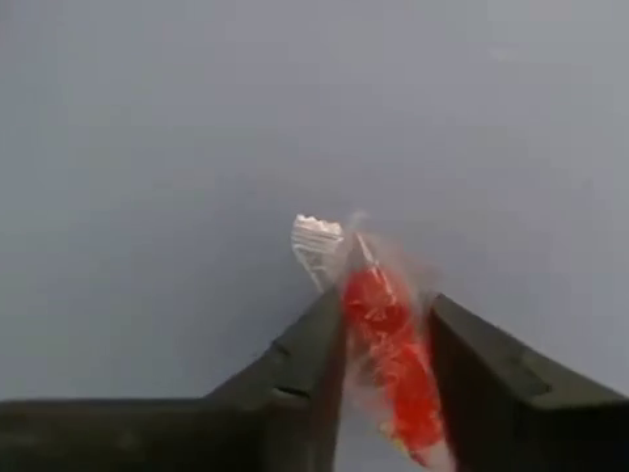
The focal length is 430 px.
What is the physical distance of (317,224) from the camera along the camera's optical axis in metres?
0.103

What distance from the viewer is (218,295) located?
10.1 centimetres

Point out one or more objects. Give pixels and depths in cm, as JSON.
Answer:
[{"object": "small red wrapped sweet", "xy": [387, 344], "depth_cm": 9.5}]

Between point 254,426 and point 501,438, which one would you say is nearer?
point 254,426

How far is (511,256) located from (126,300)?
9.6 cm

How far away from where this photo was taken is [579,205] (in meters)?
0.111

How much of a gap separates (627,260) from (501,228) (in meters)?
0.040

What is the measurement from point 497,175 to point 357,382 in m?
0.063

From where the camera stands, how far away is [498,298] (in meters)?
0.109

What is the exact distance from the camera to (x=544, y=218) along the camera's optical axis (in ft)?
0.360

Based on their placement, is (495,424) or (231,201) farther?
(231,201)

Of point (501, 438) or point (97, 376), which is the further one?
point (97, 376)

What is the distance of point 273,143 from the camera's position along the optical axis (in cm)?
10.2

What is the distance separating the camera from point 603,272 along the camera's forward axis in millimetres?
112

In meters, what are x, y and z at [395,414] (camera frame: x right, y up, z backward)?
(0.018, -0.041, -0.095)

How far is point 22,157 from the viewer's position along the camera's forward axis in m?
0.096

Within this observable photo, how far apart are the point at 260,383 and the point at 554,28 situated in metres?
0.115

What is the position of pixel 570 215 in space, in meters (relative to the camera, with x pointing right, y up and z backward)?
(0.070, 0.006, -0.111)
